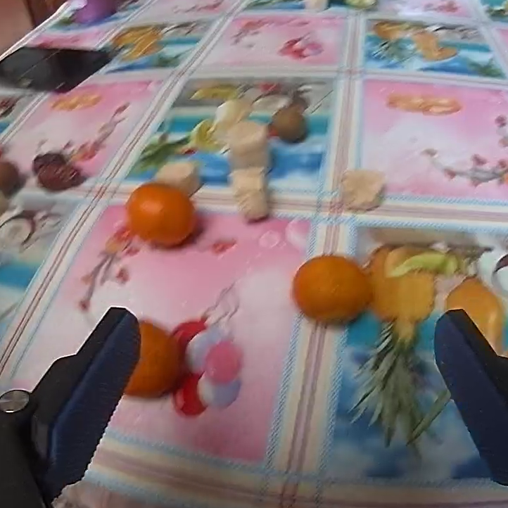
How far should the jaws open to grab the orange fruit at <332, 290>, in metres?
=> 0.032
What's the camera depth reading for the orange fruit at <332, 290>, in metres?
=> 0.162
